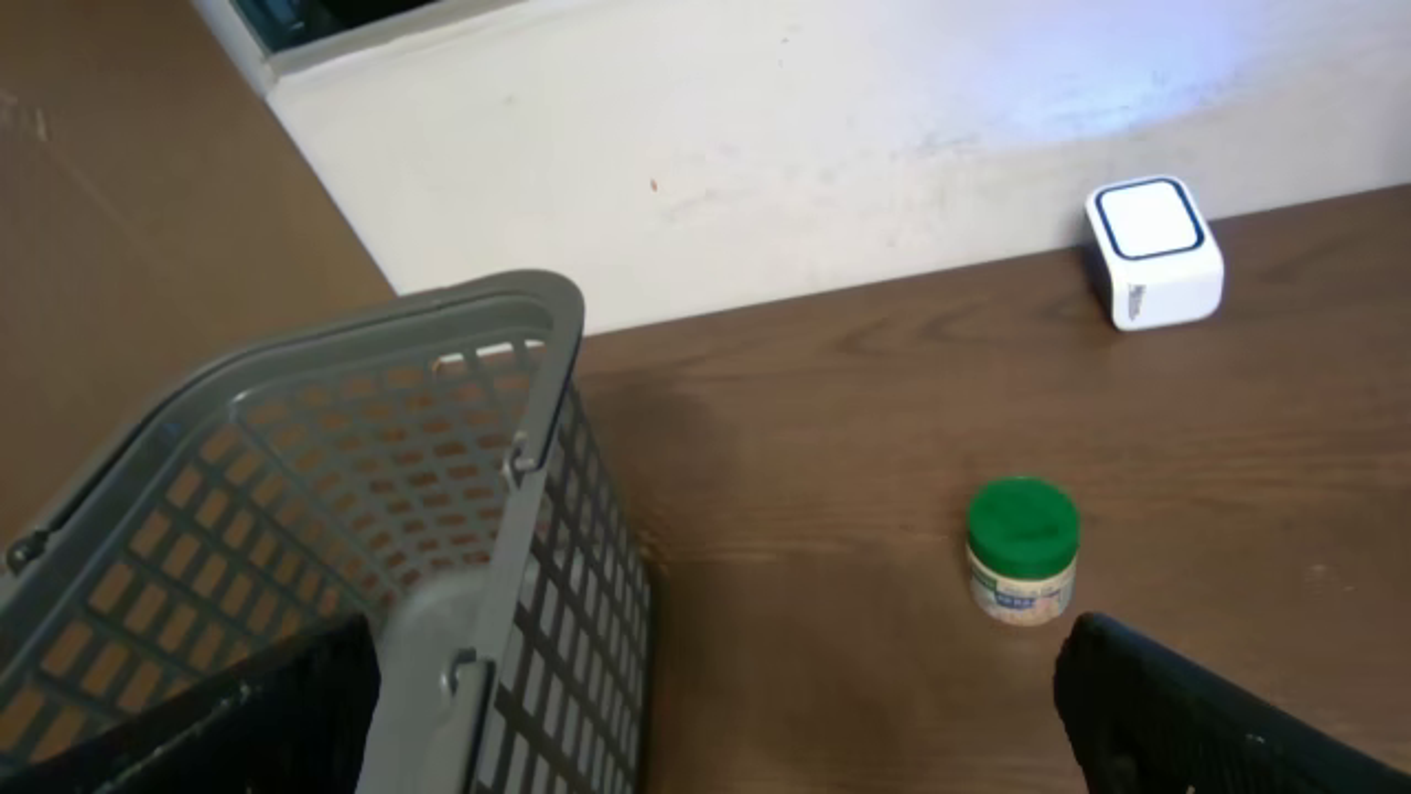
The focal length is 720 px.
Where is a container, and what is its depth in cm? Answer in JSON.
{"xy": [1021, 548], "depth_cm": 43.4}
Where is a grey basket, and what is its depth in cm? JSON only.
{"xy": [364, 473], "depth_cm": 52.7}
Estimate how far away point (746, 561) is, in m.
0.58
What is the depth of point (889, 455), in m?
0.61
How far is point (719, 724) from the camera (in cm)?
48.7
